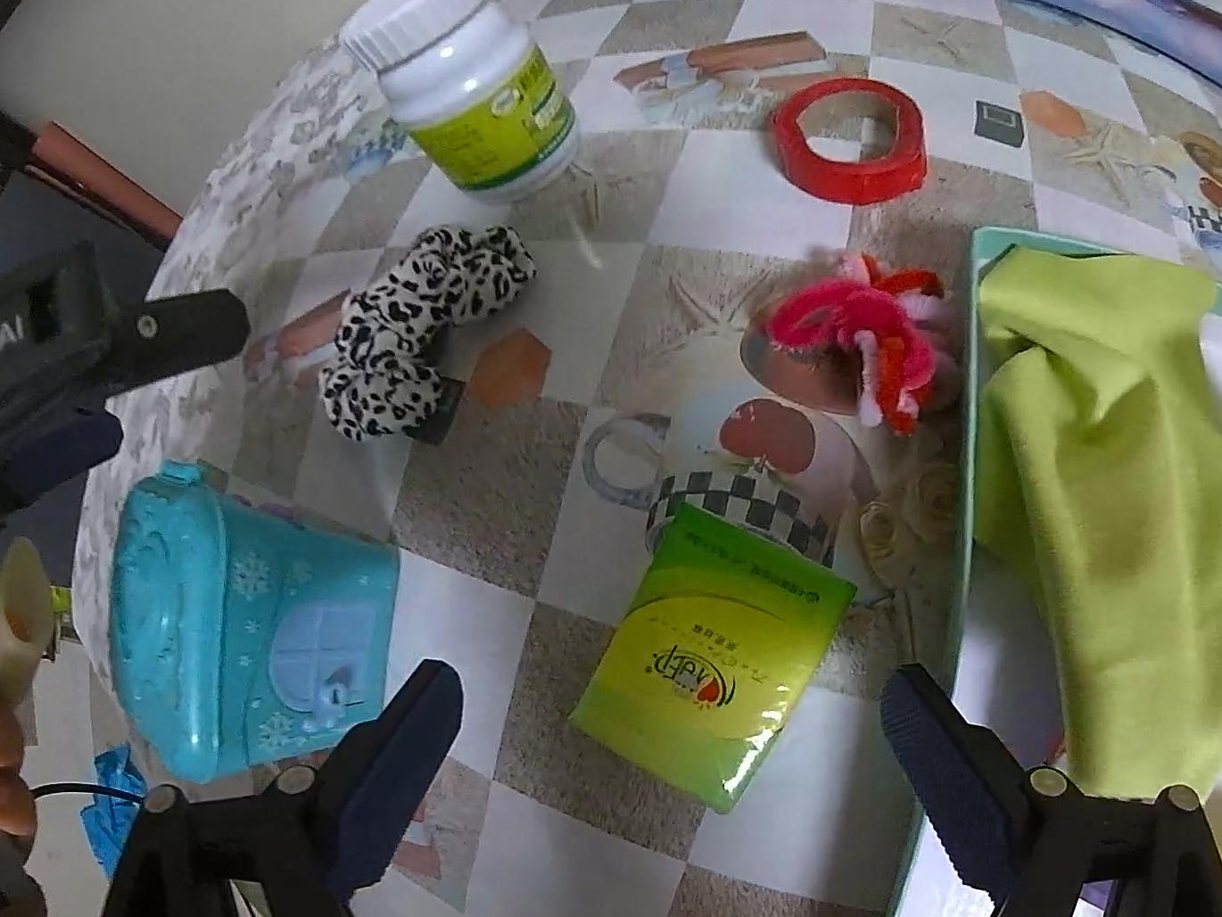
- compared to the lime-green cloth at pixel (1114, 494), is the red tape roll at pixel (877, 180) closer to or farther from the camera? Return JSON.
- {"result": "farther"}
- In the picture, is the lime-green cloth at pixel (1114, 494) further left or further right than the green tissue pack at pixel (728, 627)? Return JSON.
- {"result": "right"}
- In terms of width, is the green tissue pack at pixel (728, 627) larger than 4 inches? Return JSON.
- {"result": false}
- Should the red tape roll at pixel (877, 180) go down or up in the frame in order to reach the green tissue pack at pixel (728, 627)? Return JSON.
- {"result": "down"}
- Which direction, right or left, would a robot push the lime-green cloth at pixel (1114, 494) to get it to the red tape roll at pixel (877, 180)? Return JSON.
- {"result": "left"}
